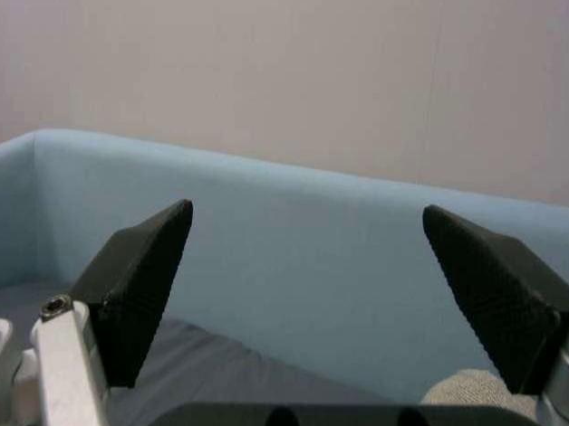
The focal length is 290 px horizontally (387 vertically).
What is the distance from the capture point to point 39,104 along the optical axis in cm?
64.3

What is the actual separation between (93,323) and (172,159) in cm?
40.7

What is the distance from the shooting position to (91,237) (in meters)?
0.528

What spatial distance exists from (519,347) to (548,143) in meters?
0.432

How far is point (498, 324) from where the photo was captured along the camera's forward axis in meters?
0.087

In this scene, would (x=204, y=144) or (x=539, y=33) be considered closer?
(x=539, y=33)

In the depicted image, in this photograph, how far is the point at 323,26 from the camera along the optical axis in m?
0.458

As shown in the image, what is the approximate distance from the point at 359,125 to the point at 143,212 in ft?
1.185

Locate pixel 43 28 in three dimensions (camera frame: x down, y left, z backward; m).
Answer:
(-0.291, 0.506, -0.610)

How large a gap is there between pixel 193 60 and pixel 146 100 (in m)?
0.119

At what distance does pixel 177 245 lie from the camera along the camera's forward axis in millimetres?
109

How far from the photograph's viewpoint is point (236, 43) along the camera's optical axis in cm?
50.3

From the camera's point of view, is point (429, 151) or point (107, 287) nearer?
point (107, 287)

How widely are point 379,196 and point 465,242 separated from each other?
27.0cm

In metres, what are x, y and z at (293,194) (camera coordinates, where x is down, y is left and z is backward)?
(-0.020, -0.012, -0.408)

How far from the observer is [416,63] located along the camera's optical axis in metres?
0.425

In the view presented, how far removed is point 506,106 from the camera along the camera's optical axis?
39.8cm

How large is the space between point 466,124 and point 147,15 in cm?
56.1

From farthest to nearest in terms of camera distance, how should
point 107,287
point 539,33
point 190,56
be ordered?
point 190,56 → point 539,33 → point 107,287

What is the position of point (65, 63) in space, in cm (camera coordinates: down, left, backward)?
(-23.4, 45.6, -60.6)

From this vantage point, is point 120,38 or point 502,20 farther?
point 120,38

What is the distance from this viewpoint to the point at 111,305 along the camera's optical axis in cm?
7.3

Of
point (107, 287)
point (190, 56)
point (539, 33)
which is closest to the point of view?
point (107, 287)
